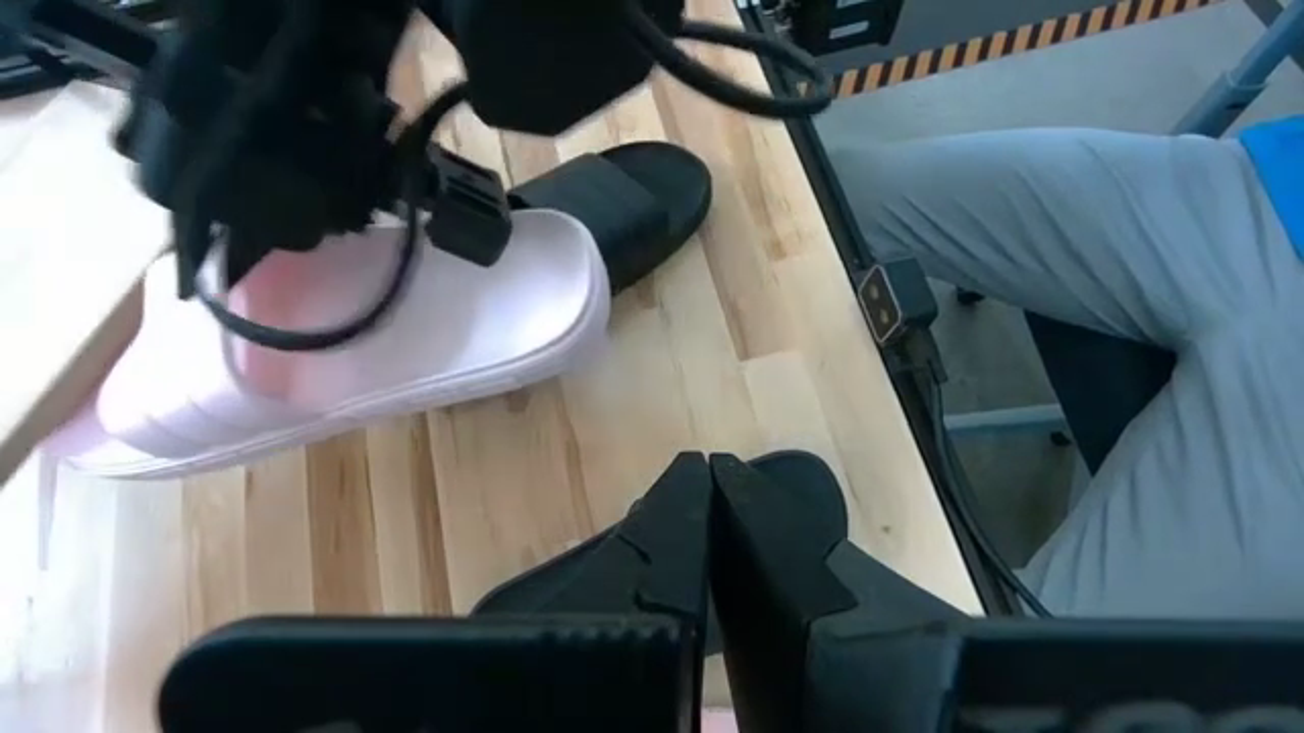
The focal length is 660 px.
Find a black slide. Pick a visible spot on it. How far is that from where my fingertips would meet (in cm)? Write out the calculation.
Where the fingertips would meet: at (717, 488), depth ≈ 11.0 cm
Black slide: at (632, 190), depth ≈ 46.2 cm
Ahead = object depth − fingertip depth = 46.2 − 11.0 = 35.2 cm
Right of the fingertips ≈ -2.7 cm
Down from the fingertips ≈ -14.7 cm
Distance = √(ahead² + right² + down²) = √(35.2² + (-2.7)² + (-14.7)²) = 38.2 cm
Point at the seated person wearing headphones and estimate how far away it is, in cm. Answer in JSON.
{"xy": [1129, 233], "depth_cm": 62.7}
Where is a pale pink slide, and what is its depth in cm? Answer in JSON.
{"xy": [210, 400], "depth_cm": 25.8}
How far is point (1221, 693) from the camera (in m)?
0.04
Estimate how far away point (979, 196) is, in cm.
67.4
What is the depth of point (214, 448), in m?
0.28
